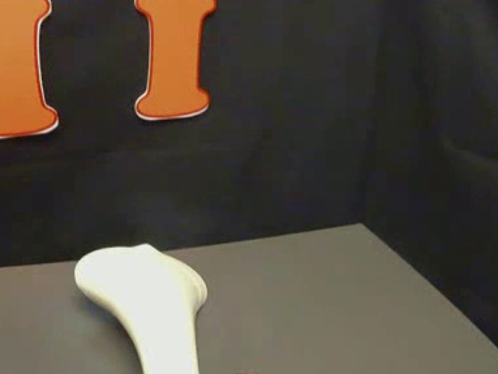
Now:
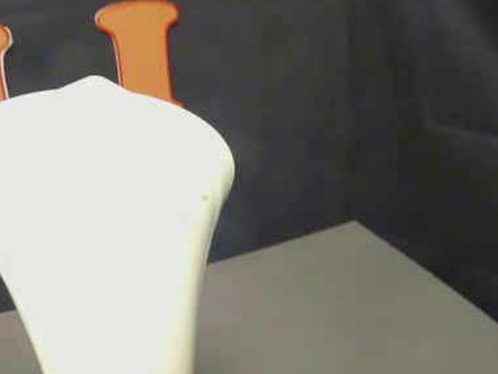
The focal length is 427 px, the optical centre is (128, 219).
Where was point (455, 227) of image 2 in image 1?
[455, 246]
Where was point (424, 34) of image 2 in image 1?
[452, 55]
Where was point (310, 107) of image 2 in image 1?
[332, 112]
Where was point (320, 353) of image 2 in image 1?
[311, 336]
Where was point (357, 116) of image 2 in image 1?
[376, 127]
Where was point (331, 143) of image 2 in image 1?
[346, 150]
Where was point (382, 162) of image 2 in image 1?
[393, 174]
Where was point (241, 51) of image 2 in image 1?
[272, 48]
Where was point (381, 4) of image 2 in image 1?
[415, 21]
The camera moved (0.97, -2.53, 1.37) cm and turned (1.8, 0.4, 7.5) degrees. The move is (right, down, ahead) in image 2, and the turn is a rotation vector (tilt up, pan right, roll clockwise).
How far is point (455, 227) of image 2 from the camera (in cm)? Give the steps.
In image 1: (455, 246)
Lens distortion: too large to triangulate
Depth ≈ 85.4 cm
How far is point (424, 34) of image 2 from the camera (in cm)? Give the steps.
In image 1: (452, 55)
Lens distortion: too large to triangulate
Depth ≈ 75.3 cm
